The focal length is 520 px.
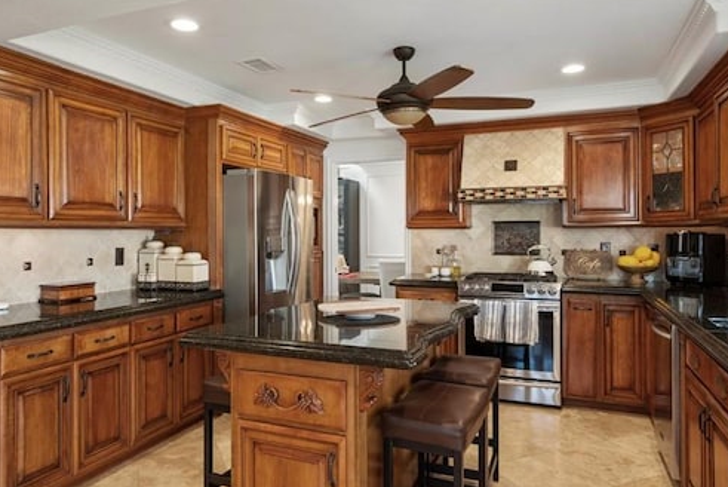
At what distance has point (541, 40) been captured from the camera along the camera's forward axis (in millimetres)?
3199

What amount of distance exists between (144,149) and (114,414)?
179cm

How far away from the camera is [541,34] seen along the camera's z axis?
310cm

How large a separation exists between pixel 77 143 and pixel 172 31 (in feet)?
2.94

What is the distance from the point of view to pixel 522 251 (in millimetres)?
4913

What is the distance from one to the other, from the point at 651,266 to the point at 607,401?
3.67ft

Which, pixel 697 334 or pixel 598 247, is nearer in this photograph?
pixel 697 334

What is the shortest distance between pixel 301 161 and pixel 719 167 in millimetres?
3466

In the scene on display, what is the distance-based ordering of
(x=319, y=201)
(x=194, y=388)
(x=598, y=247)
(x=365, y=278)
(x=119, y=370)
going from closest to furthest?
(x=119, y=370)
(x=194, y=388)
(x=598, y=247)
(x=319, y=201)
(x=365, y=278)

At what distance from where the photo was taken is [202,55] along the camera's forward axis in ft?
11.1

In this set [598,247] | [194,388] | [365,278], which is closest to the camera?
[194,388]

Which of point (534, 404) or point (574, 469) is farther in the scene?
point (534, 404)

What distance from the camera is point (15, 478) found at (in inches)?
94.1

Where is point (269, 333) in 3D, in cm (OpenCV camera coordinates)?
(-38, 35, 205)

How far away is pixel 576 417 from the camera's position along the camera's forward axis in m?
3.95

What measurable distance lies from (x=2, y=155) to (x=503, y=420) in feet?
11.8

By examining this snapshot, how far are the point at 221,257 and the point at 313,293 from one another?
1.43 metres

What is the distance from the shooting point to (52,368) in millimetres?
2538

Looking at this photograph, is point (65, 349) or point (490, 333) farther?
point (490, 333)

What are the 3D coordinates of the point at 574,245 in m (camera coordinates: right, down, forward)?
(1.90, 0.02, 4.78)

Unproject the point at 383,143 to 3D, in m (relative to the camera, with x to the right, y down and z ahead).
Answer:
(0.21, -1.15, 5.95)

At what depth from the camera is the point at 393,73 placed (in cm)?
378

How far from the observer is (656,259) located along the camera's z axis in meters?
4.22
